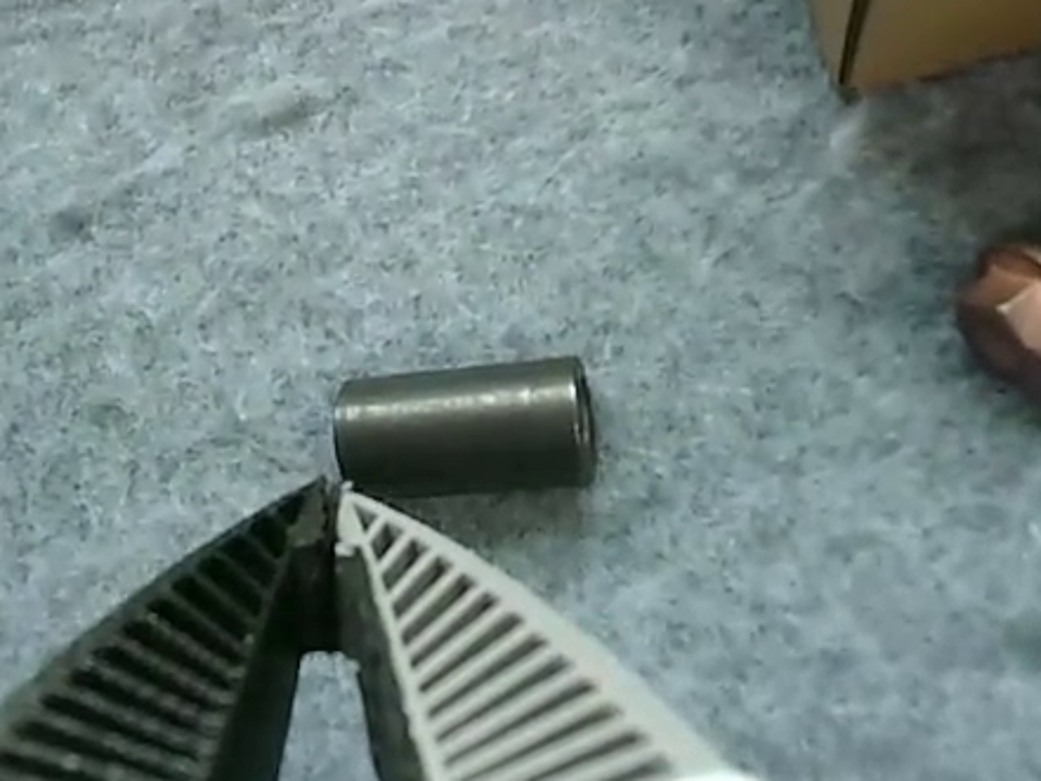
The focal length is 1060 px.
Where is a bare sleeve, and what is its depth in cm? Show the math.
Pixel: (463, 423)
Edges: (333, 437), (593, 420)
Size in the image = sqrt((593 - 333)**2 + (437 - 420)**2) = 261 px
True size ~ 3.5 cm
Depth = focal length * true size / size in the image = 1060 * 3.5 / 261 = 14.2 cm
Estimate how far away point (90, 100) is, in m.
0.192
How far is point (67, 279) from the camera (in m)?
0.185
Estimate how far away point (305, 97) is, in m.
0.178
